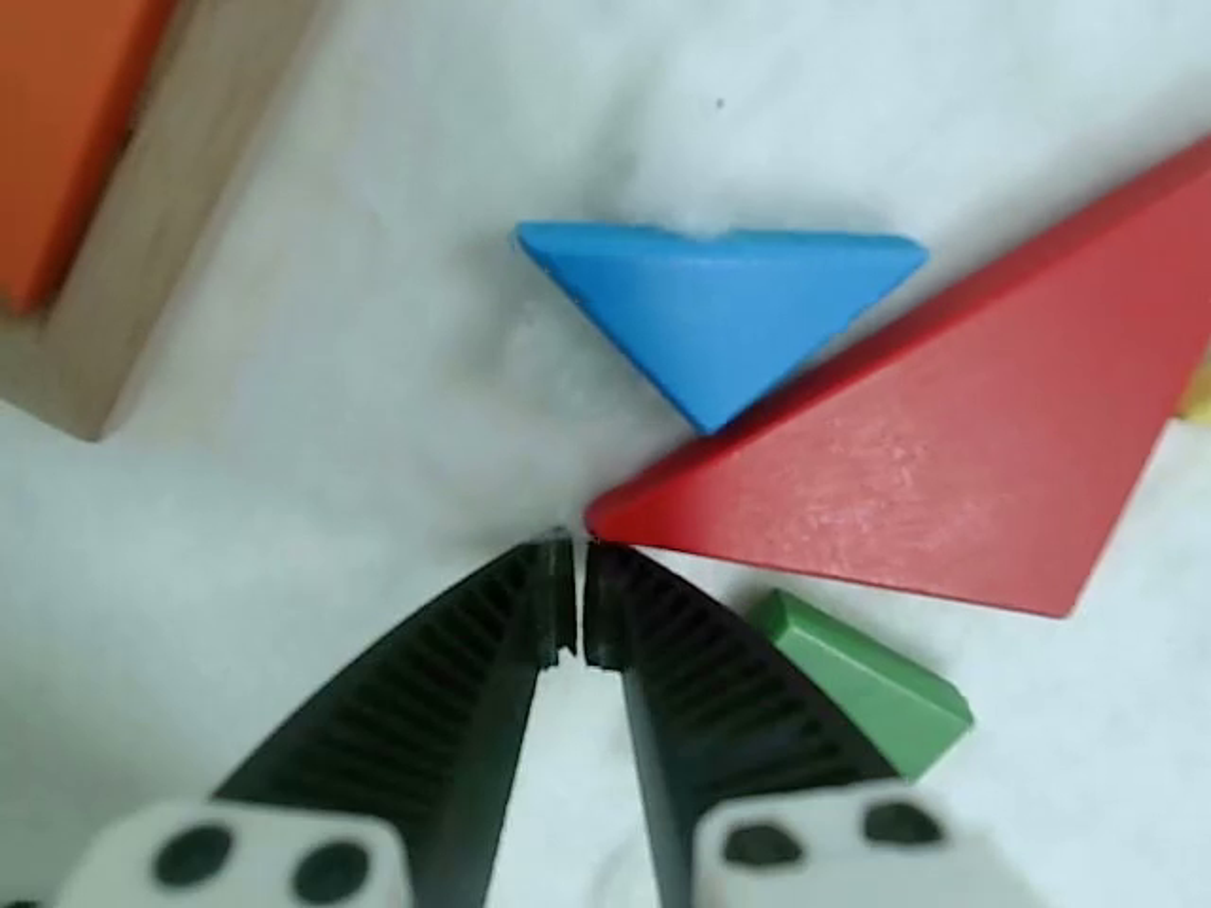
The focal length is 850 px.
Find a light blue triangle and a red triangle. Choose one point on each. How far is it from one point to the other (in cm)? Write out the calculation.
Light blue triangle: pixel (721, 305), depth ≈ 10.0 cm
Red triangle: pixel (930, 454), depth ≈ 11.0 cm
Difference in the image plane ≈ 3.3 cm
Depth difference = 11.0 - 10.0 = 1.0 cm
Distance = √(difference in the image plane² + depth difference²) = √(3.3² + 1.0²) = 3.4 cm
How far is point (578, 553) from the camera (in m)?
0.123
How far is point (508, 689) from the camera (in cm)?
10.2
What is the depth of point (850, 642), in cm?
12.5
